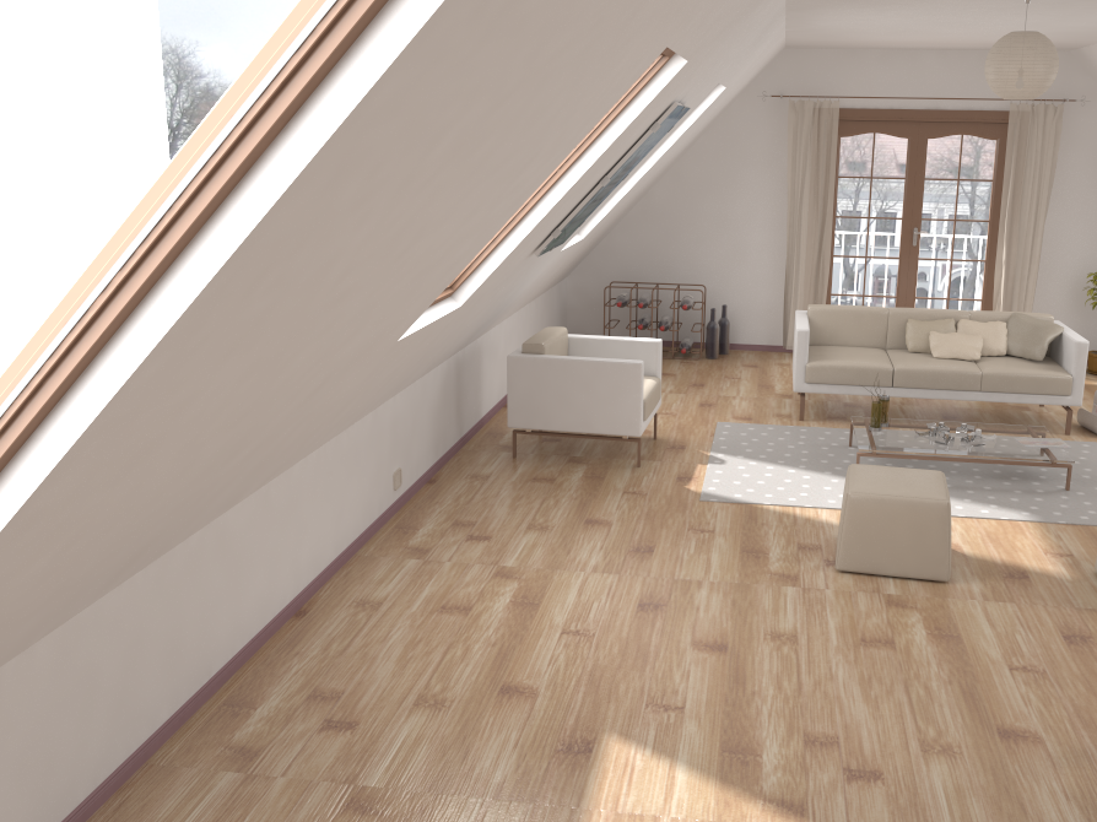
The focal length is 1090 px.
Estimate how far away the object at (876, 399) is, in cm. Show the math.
Opposite edges: (876, 377), (881, 428)
Real size ≈ 30.9 cm
Size in pixels = √((881 − 876)² + (428 − 377)²) = 51 px
Distance from the camera = focal length × real size ÷ size in pixels = 1090 × 30.9 ÷ 51 = 660.4 cm
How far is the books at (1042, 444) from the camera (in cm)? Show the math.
Opposite edges: (1015, 440), (1069, 446)
Real size ≈ 31.4 cm
Size in pixels = √((1069 − 1015)² + (446 − 440)²) = 54 px
Distance from the camera = focal length × real size ÷ size in pixels = 1090 × 31.4 ÷ 54 = 633.8 cm
